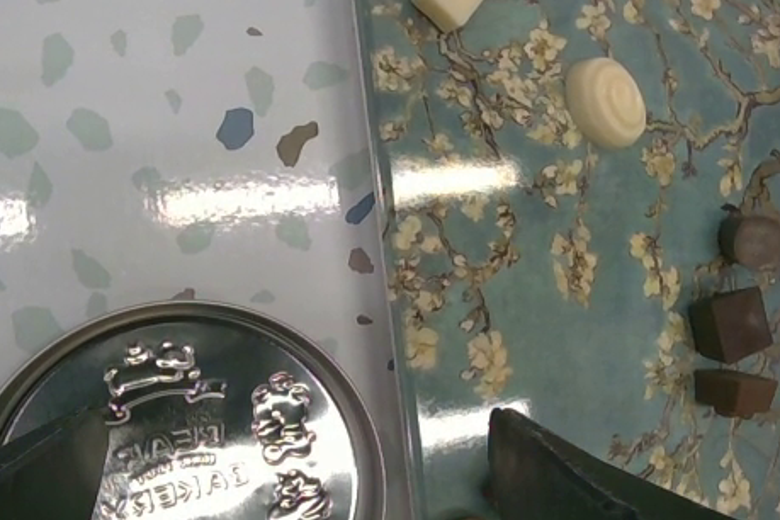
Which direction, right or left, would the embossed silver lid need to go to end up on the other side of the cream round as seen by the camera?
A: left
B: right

B

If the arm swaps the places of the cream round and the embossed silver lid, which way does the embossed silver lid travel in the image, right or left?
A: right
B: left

A

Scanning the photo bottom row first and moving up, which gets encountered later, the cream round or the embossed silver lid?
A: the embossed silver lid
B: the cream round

B

